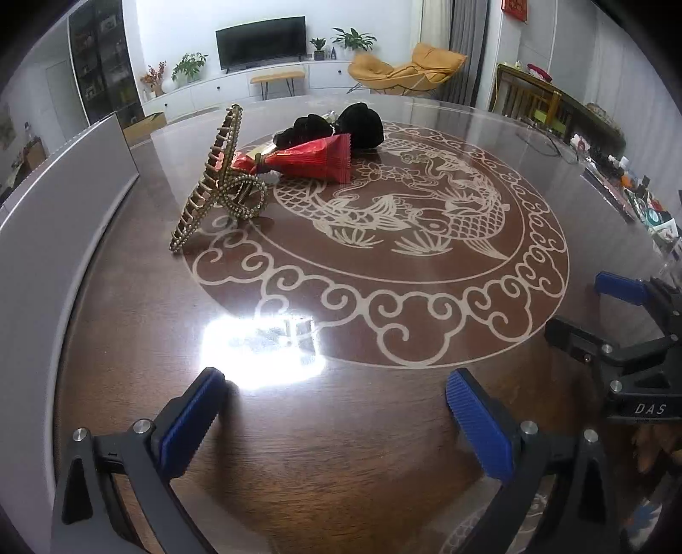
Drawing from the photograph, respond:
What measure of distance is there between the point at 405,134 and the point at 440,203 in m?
0.145

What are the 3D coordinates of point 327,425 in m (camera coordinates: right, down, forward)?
(-0.003, 0.052, 0.098)

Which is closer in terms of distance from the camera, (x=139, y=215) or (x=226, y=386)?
(x=226, y=386)

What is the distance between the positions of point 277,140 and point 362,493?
25.1 centimetres

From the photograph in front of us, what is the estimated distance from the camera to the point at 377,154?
22.2cm

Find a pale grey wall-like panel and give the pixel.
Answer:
[51, 203]

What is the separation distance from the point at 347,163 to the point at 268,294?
123 millimetres

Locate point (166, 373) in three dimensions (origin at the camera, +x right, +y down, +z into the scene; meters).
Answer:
(-0.084, 0.038, 0.109)

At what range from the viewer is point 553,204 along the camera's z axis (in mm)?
193

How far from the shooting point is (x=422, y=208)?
0.568 ft

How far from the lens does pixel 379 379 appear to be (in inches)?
4.26

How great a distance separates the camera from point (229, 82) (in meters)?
1.584

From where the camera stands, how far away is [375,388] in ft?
0.349

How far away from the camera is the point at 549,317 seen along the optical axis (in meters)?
0.122

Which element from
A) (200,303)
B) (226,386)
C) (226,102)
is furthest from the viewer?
(226,102)

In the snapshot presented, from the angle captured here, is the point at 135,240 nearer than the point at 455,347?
No

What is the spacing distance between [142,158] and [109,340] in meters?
0.331

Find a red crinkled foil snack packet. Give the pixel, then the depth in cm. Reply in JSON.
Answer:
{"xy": [316, 159], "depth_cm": 17.7}

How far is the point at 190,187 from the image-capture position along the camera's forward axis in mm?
204
